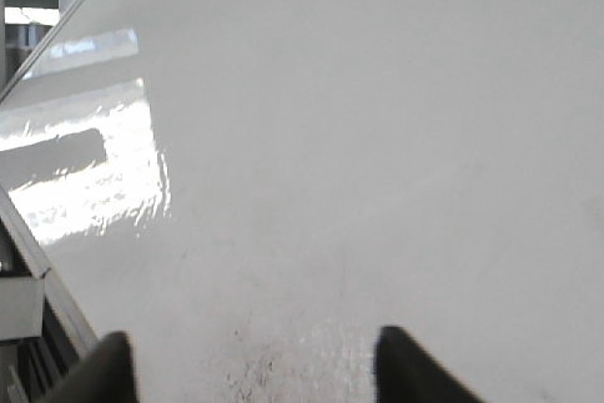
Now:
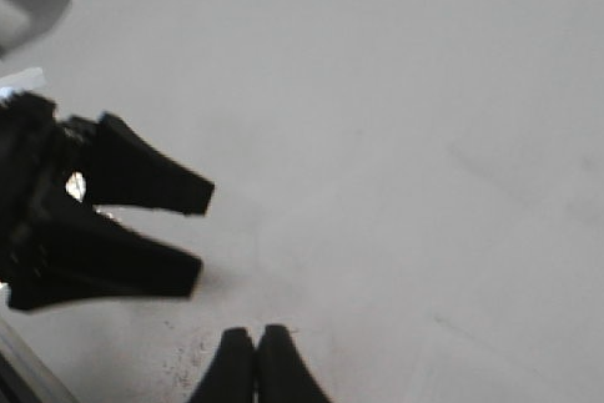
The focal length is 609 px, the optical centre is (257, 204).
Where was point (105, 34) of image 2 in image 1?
[209, 19]
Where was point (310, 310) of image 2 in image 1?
hidden
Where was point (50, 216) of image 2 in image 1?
moved
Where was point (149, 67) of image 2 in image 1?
[250, 61]
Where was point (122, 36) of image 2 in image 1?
[227, 24]
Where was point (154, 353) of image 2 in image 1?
[218, 363]
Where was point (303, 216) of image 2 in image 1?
[401, 251]
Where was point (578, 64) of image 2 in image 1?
out of view
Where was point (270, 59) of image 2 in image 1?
[384, 74]
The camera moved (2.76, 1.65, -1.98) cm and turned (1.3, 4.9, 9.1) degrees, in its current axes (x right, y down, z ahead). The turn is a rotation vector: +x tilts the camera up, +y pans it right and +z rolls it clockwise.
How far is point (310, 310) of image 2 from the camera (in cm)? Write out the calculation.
In image 1: hidden, so can't triangulate
Depth by eye ≈ 34.6 cm
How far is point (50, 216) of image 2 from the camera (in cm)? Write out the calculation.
In image 1: it moved, so can't triangulate
Depth by eye ≈ 24.3 cm
